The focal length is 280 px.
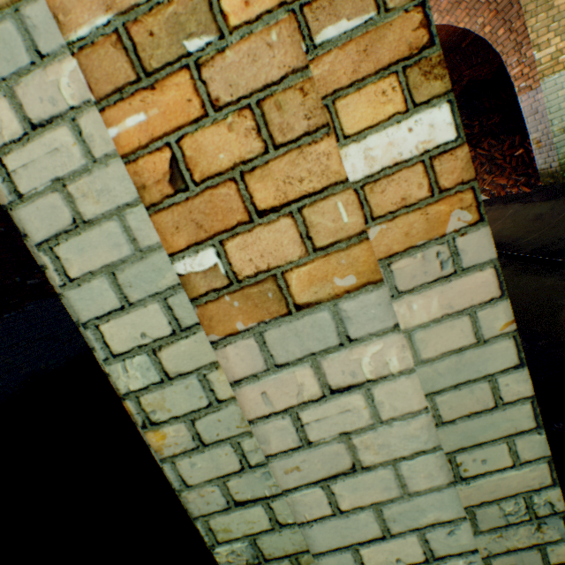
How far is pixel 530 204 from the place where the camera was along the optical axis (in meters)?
5.19

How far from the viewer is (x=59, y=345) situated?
5664 mm

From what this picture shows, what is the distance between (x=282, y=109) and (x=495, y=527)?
1.19m

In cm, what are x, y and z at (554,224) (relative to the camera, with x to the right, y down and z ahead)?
(419, -89, 434)

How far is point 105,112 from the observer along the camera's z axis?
48cm

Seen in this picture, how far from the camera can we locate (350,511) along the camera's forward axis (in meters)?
0.62

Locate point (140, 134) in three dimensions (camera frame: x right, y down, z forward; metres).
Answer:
(-0.24, -0.26, 0.49)

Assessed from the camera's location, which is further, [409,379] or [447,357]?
[447,357]

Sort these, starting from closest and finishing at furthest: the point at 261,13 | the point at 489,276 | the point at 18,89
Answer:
1. the point at 261,13
2. the point at 18,89
3. the point at 489,276

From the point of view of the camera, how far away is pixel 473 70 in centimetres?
919

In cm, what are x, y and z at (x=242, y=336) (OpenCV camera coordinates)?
(-8, 11, 55)

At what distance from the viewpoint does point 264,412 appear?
0.58m

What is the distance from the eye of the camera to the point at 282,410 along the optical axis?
1.91 ft

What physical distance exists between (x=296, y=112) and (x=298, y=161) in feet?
0.25

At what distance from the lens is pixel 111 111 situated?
48 cm

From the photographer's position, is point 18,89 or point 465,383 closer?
point 18,89

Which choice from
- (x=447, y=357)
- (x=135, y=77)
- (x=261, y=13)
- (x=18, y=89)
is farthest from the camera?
(x=447, y=357)

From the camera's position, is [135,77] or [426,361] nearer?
[135,77]

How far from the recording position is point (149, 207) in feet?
1.68

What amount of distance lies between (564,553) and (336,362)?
0.96 metres

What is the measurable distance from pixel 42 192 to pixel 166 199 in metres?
0.26

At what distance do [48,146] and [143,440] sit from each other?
398cm

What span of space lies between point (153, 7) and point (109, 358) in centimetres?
66
